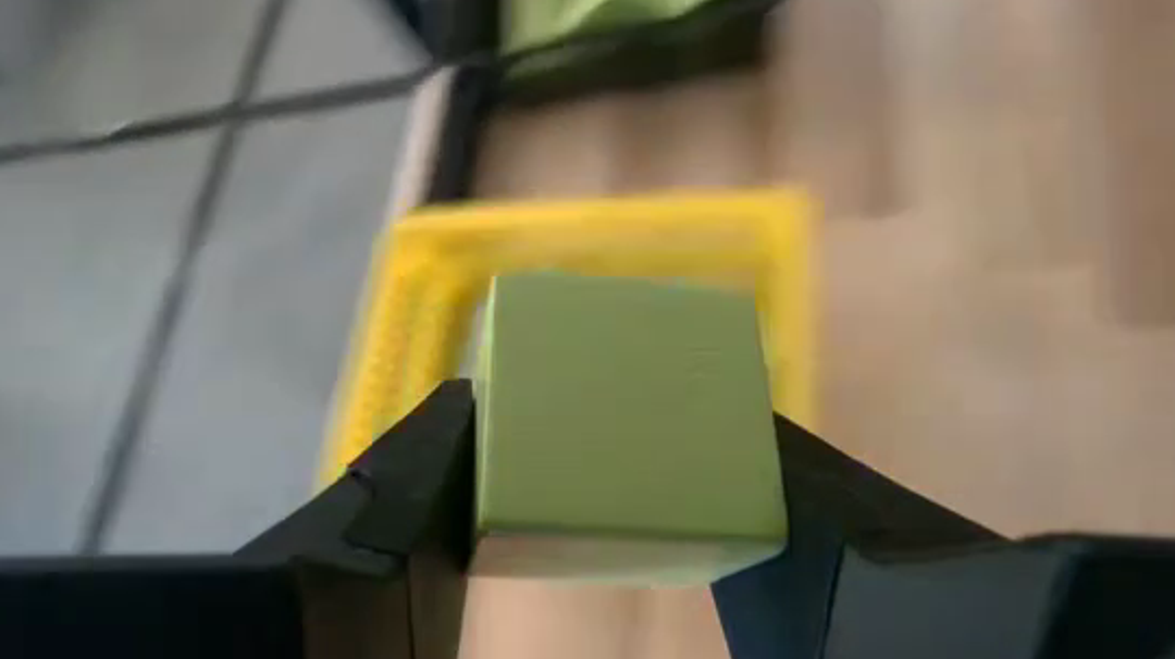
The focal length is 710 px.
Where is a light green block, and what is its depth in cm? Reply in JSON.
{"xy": [629, 473], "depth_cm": 7.3}
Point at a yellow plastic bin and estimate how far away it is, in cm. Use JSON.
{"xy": [716, 238], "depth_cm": 24.1}
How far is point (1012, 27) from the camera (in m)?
0.265
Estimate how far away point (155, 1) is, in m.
2.459
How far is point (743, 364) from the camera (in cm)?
8.1
